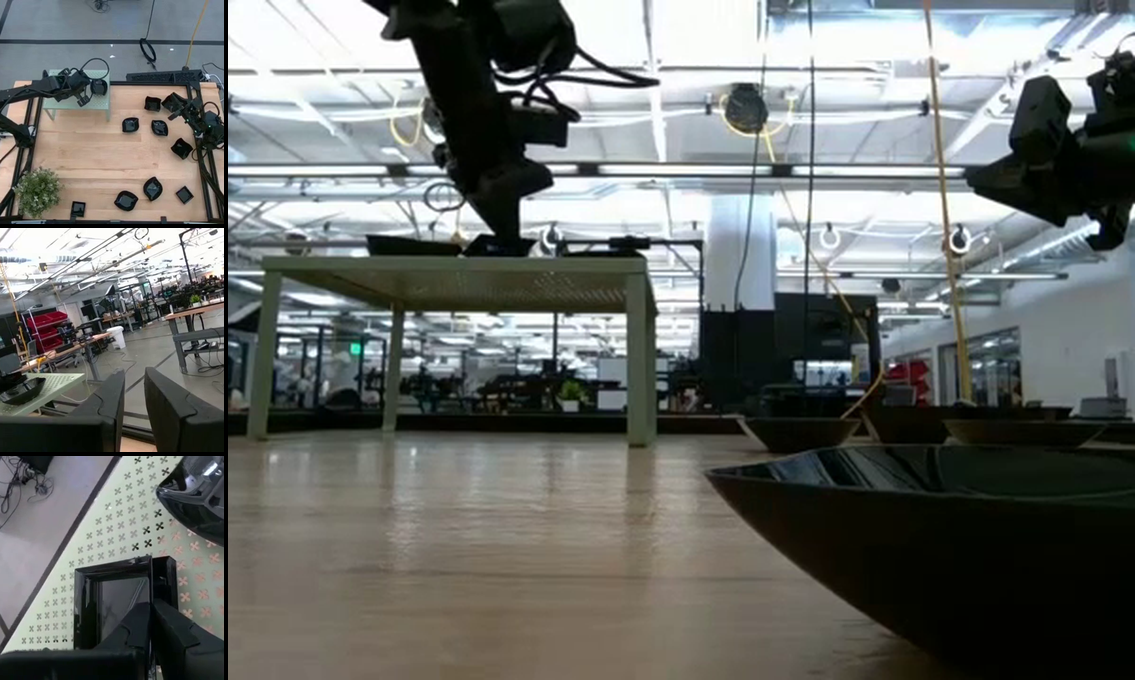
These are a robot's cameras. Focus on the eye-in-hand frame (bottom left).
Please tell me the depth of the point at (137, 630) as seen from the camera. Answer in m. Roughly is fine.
roughly 0.07 m
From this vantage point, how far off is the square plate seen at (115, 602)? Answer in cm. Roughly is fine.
roughly 13 cm
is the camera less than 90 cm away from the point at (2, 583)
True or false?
false
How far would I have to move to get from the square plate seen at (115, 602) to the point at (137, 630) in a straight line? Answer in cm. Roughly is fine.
roughly 6 cm
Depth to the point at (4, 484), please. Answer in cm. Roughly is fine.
roughly 247 cm
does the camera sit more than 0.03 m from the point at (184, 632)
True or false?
true
